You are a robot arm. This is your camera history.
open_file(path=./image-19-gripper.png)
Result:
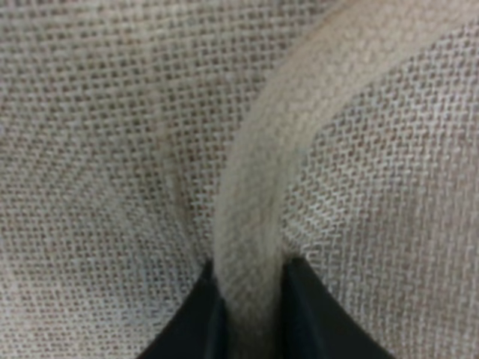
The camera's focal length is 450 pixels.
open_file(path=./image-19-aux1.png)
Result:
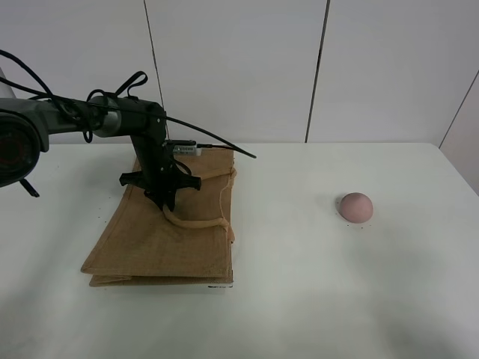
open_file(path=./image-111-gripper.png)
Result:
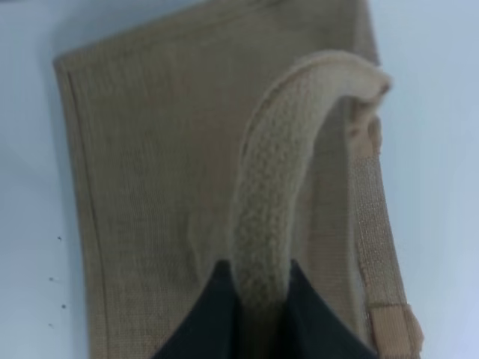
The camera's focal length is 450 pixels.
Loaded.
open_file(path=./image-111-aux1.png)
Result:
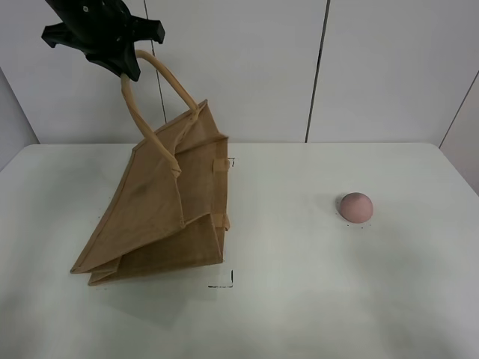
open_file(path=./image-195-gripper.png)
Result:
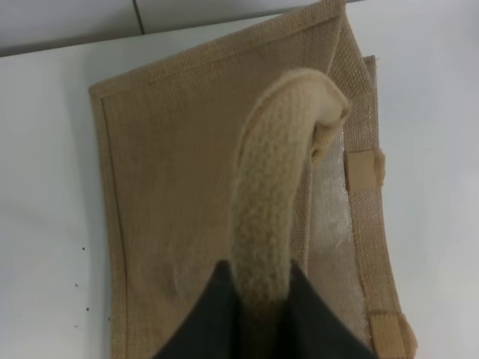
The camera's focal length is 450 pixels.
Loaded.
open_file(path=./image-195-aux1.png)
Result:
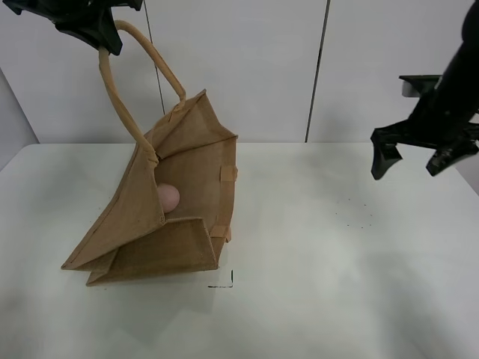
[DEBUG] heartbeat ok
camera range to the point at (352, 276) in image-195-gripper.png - 17.5 in
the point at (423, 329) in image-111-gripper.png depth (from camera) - 15.4 in
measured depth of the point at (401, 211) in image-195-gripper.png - 19.0 in
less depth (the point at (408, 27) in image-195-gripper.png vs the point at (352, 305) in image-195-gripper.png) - the point at (352, 305) in image-195-gripper.png
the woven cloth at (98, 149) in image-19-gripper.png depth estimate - 3.8 in
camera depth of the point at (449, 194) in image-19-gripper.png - 4.0 in
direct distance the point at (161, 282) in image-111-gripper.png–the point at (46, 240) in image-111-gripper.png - 4.6 in
